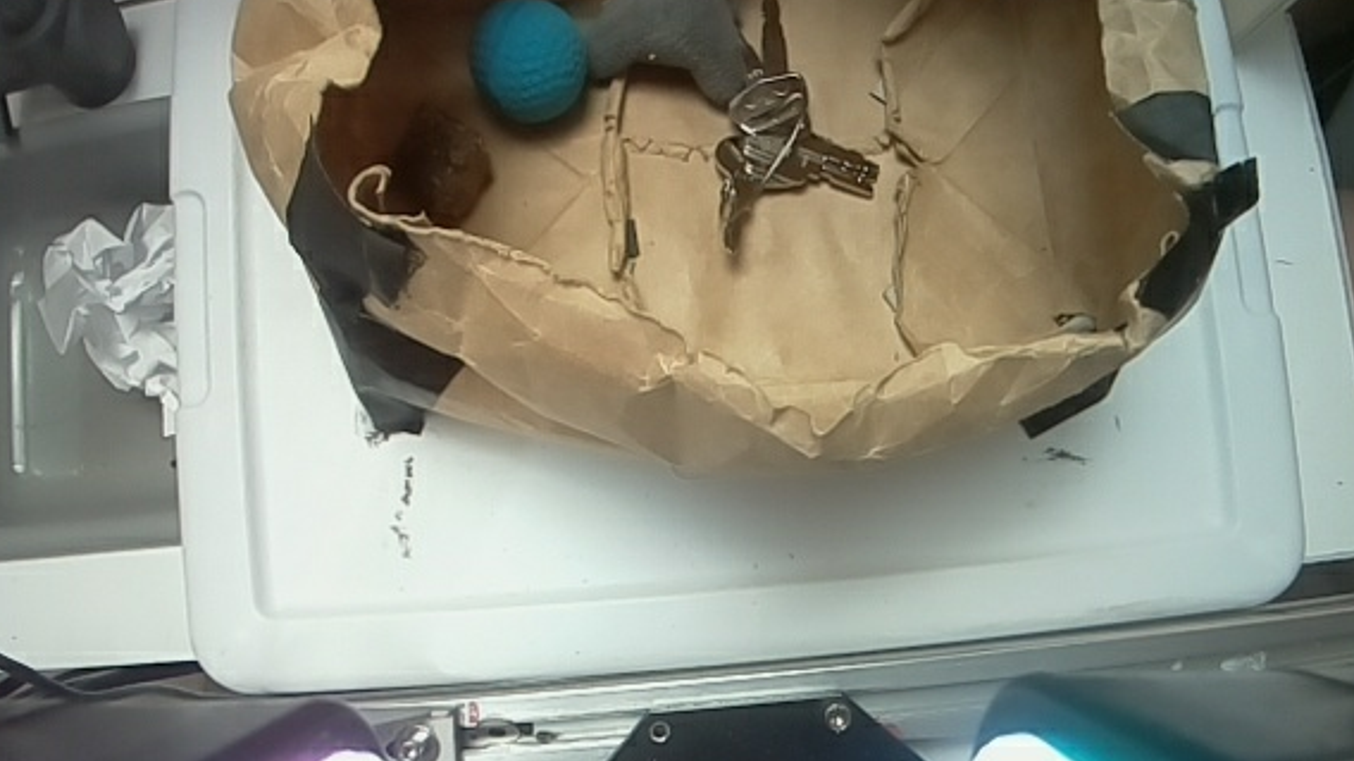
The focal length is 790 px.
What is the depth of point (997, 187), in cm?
28.4
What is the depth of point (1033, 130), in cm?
28.1
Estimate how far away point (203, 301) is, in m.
0.289
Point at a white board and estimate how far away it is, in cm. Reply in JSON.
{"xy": [718, 566], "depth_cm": 27.9}
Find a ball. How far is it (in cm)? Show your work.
Position in the image: (528, 63)
Edges: (473, 60), (585, 60)
Apparent size = 585 - 473 = 112 px
Actual size: about 3.8 cm
Depth = focal length * actual size / apparent size = 790 * 3.8 / 112 = 26.8 cm
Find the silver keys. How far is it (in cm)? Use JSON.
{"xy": [773, 149], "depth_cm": 28.4}
